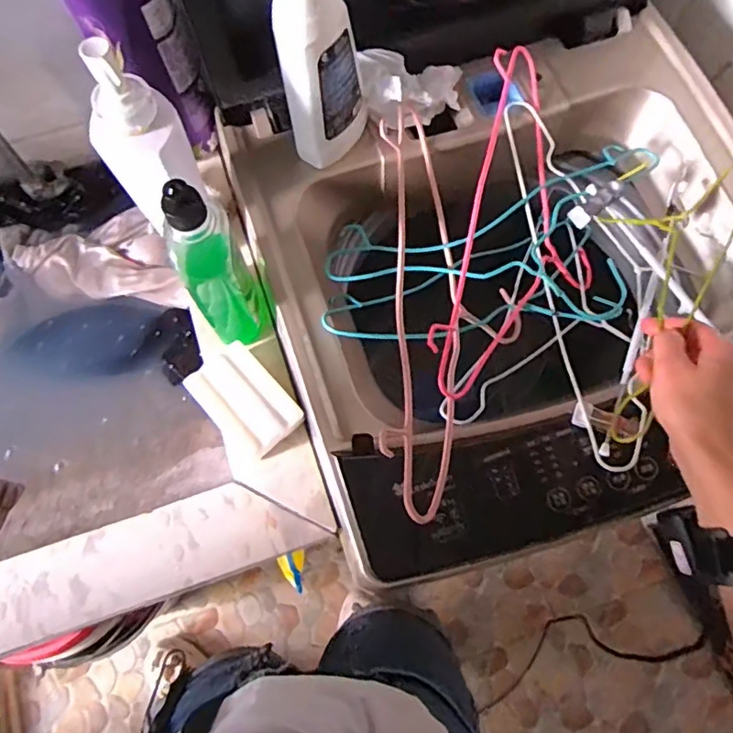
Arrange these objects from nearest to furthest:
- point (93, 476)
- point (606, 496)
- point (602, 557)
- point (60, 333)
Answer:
point (606, 496) < point (93, 476) < point (60, 333) < point (602, 557)

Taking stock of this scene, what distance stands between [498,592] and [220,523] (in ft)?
3.326

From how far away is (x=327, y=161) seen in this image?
1.915 feet

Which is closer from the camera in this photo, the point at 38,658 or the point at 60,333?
the point at 60,333

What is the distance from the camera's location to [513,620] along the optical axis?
1.322 metres

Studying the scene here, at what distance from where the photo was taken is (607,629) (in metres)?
1.286

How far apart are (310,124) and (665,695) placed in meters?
1.444

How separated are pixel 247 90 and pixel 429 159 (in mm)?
207

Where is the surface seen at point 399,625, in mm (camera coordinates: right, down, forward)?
(40, 312, 664)

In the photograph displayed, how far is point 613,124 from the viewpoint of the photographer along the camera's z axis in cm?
63.7

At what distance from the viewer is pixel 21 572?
1.658ft

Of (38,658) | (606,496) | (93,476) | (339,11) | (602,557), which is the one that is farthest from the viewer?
(602,557)

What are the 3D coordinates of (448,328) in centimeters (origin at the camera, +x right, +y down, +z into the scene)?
(7.2, -3.3, 48.1)

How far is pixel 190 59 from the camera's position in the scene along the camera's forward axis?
0.557 meters

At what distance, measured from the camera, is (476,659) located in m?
1.277

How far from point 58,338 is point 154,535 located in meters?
0.297

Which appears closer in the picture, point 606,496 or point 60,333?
point 606,496

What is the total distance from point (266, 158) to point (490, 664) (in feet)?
3.938

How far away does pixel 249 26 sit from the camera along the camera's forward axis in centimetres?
54.7

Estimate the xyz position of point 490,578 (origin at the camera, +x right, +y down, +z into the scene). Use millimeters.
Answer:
(302, 517, 1343)

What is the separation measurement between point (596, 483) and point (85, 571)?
0.471m

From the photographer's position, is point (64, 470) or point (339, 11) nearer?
point (339, 11)

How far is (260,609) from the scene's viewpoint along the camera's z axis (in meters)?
1.335
